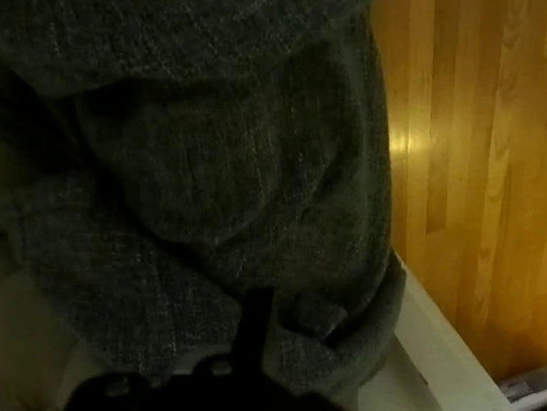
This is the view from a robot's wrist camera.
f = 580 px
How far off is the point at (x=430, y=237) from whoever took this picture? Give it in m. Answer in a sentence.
The point at (x=430, y=237) is at a depth of 1.49 m.
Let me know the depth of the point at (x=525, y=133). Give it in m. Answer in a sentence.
The point at (x=525, y=133) lies at roughly 1.40 m from the camera.
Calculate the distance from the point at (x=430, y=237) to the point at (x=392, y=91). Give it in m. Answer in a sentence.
Going straight from the point at (x=430, y=237) to the point at (x=392, y=91) covers 0.44 m.
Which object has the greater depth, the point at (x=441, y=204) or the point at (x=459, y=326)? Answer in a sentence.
Between the point at (x=459, y=326) and the point at (x=441, y=204), the one that lies farther from the camera is the point at (x=459, y=326).
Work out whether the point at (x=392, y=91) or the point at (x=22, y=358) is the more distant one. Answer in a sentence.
Of the point at (x=392, y=91) and the point at (x=22, y=358), the camera is farther from the point at (x=392, y=91).
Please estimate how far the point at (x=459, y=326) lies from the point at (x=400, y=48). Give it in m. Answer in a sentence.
From the point at (x=459, y=326) to the point at (x=400, y=48) it is 0.92 m.
